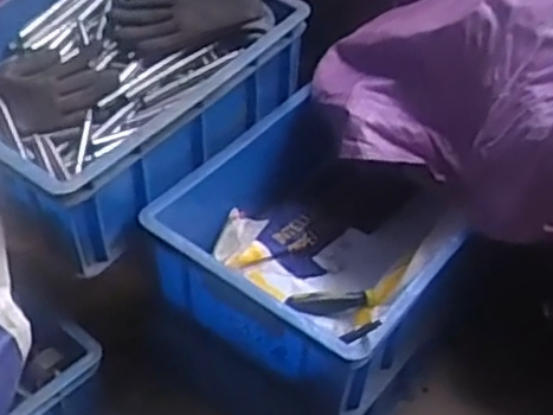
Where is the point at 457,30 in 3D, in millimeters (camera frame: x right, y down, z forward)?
(199, -194, 899)

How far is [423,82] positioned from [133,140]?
1.130ft

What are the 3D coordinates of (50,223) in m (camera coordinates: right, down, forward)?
(-0.235, 0.017, 0.851)

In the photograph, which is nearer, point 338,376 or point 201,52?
point 338,376

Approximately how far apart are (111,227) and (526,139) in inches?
17.21

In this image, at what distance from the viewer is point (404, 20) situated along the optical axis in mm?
1001

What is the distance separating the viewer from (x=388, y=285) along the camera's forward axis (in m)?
0.927

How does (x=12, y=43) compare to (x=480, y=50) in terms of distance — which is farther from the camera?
(x=12, y=43)

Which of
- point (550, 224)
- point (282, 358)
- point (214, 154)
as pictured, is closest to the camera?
point (550, 224)

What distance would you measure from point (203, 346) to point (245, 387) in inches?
2.77

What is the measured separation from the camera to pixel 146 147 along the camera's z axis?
838mm

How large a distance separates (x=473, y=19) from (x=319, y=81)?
229 mm

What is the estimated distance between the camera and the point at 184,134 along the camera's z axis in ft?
2.964

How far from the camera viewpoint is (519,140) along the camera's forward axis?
2.659 ft

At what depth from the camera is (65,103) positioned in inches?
36.79

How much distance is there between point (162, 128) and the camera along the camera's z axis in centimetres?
84.4

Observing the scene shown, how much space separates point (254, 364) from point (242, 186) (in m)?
0.233

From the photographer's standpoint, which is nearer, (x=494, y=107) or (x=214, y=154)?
(x=494, y=107)

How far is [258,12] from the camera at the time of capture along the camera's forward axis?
3.248 feet

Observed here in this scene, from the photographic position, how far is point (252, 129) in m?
1.020

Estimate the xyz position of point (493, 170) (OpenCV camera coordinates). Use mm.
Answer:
(225, -39, 842)

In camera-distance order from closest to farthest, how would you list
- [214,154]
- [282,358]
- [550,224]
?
1. [550,224]
2. [282,358]
3. [214,154]

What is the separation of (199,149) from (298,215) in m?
0.207
